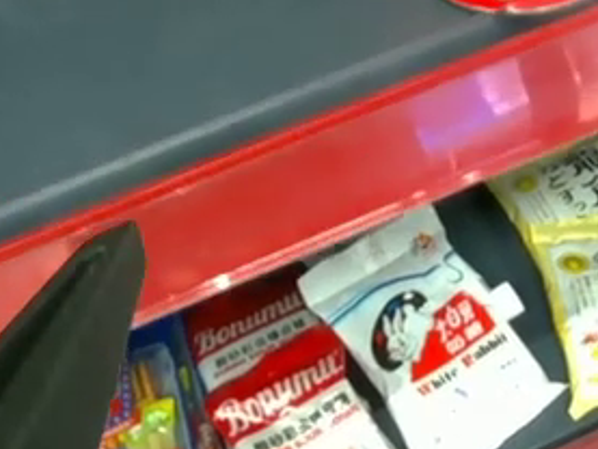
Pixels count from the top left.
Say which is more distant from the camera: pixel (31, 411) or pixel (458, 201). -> pixel (458, 201)
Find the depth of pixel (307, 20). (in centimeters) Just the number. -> 25.3
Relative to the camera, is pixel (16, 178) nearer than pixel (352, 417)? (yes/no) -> yes
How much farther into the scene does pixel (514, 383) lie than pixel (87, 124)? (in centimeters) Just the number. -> 31.7
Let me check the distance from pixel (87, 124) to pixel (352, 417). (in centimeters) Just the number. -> 38.4
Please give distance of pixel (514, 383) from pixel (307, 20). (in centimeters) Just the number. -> 40.6
